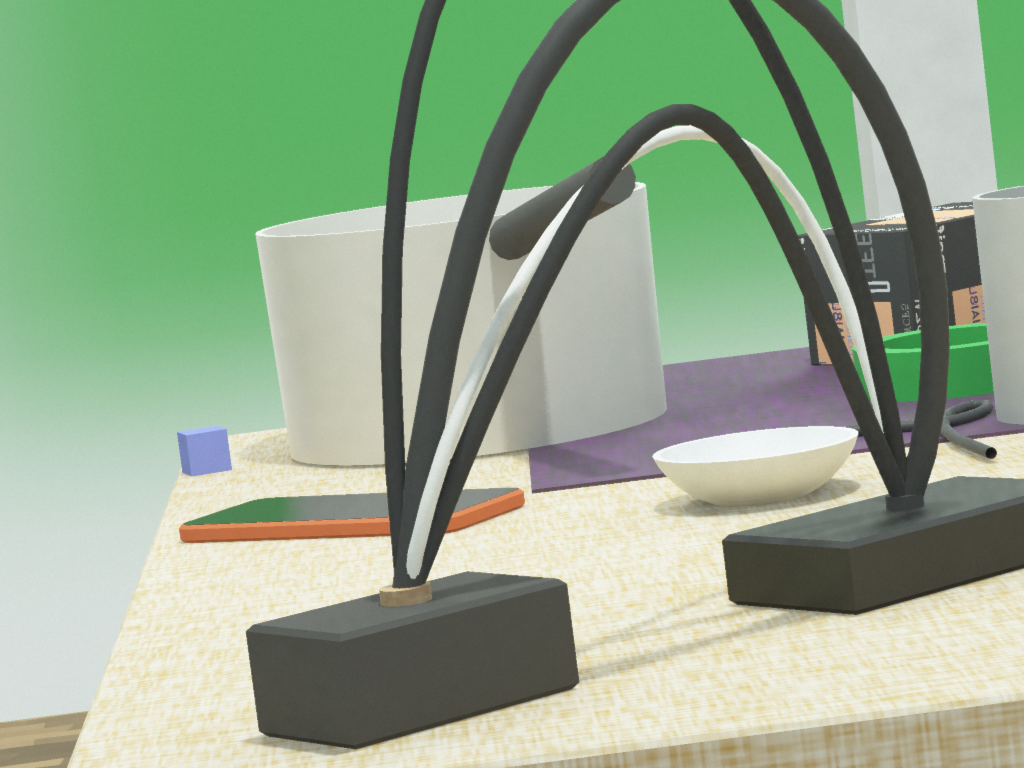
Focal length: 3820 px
Query: nearer the camera? the bowl at pixel <758, 478> or the pot at pixel <561, 363>
Result: The bowl
Query: nearer the camera? the phone at pixel <334, 516> or the cube at pixel <204, 451>
Result: The phone
Query: nearer the camera? the spot at pixel <645, 726> or the spot at pixel <482, 261>
Result: The spot at pixel <645, 726>
Query: nearer the camera? the spot at pixel <366, 525> or the spot at pixel <399, 348>
Result: The spot at pixel <399, 348>
